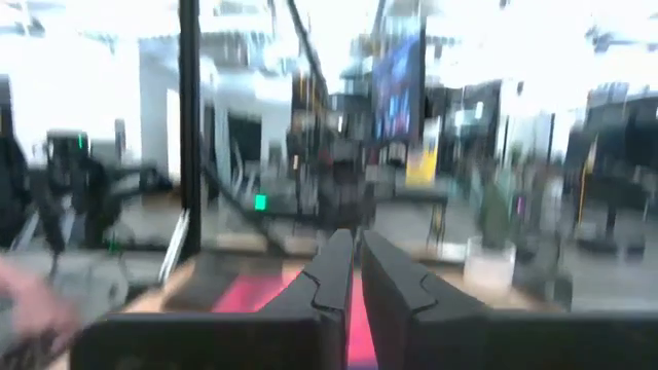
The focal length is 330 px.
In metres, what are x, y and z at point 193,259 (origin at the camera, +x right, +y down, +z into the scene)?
(-0.310, 0.169, 0.778)

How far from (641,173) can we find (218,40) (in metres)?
5.433

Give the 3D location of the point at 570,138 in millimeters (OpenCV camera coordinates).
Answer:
(3086, -624, 4168)

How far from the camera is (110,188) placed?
2.590ft

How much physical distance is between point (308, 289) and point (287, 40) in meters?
4.465

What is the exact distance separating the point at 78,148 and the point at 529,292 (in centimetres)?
99.2

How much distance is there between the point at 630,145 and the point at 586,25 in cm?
149.9

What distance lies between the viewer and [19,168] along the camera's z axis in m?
0.647

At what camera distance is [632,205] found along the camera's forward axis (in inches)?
154.98

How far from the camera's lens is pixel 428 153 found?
3.969ft

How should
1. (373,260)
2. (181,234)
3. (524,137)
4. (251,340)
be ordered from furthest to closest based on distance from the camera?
(524,137), (181,234), (373,260), (251,340)

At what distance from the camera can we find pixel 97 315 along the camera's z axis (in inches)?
20.39

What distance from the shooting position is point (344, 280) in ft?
0.229

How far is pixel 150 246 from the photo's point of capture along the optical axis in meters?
0.816

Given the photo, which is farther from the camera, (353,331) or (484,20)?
(484,20)

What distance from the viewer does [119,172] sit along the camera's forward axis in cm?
83.1

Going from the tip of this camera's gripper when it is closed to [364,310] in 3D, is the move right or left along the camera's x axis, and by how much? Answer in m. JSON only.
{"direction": "right", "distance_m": 0.048}

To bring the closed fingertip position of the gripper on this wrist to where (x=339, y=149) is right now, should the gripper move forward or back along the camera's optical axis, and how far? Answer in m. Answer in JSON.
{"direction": "forward", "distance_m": 0.527}

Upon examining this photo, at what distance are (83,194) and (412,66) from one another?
98.8cm

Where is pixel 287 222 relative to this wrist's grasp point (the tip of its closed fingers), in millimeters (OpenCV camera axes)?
(-144, 102, 1037)

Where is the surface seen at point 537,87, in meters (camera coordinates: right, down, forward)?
(2.646, -1.250, 4.134)

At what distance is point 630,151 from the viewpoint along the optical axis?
153.26 inches

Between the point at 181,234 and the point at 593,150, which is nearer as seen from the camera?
the point at 181,234

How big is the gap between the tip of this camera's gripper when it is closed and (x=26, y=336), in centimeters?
47.0

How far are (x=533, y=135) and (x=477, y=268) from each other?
4523 millimetres

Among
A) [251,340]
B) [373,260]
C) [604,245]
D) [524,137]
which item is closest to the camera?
[251,340]
